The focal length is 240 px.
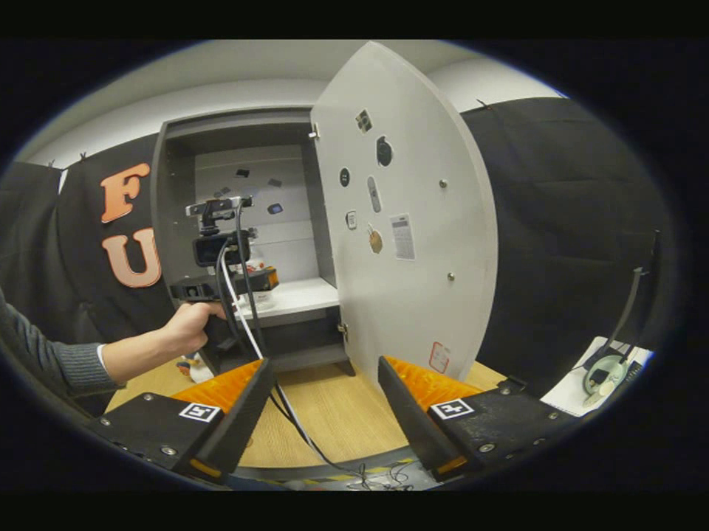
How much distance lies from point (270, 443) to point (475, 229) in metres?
0.629

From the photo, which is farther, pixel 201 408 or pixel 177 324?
pixel 177 324

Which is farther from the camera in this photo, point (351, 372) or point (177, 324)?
point (351, 372)

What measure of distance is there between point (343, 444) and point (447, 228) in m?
0.536

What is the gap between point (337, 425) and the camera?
0.451m

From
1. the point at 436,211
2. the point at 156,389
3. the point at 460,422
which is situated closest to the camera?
the point at 460,422

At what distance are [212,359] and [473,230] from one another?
2.333 feet

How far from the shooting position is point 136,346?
18.0cm

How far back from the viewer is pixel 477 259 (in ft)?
0.609

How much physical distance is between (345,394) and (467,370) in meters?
0.469

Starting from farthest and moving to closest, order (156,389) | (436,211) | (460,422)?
(156,389) → (436,211) → (460,422)

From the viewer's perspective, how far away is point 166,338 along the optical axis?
0.717 feet

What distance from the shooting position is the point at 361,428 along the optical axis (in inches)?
17.10

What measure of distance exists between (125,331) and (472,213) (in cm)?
122.0

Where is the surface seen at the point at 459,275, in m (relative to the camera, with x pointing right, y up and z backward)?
(0.102, -0.010, -0.212)

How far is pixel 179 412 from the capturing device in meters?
0.057

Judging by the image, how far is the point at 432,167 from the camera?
8.17 inches

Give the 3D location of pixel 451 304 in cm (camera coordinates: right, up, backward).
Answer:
(10.3, -4.6, -22.9)

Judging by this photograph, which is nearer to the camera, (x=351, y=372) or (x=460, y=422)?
(x=460, y=422)

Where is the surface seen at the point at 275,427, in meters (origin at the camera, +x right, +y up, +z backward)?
(-0.186, -0.474, -0.442)

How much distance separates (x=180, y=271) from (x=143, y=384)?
0.611 metres

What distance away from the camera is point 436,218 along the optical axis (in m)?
0.226

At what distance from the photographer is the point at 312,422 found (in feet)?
1.524
